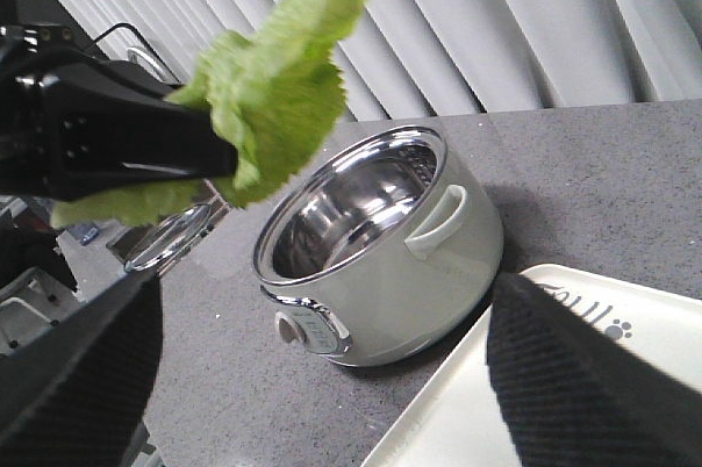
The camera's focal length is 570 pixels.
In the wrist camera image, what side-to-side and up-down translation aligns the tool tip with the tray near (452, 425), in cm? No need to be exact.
10 cm right and 28 cm down.
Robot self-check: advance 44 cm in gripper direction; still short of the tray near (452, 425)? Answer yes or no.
no
